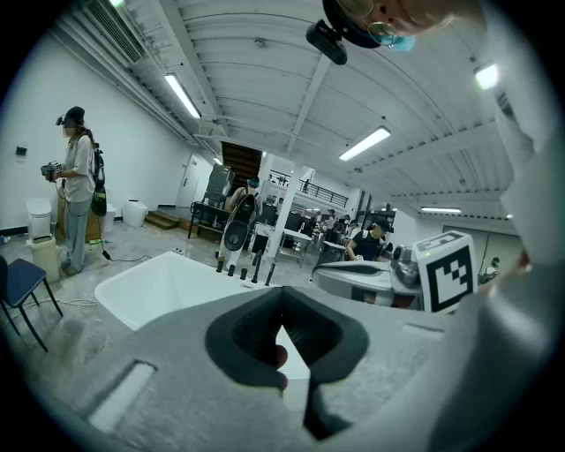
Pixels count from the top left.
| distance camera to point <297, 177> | 3430 millimetres |
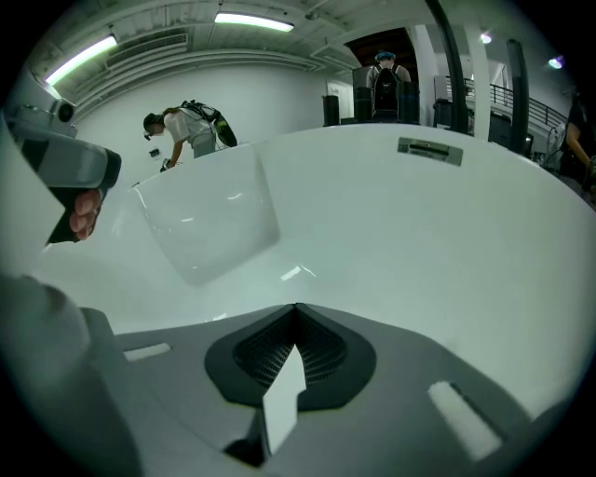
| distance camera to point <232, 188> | 623 millimetres |
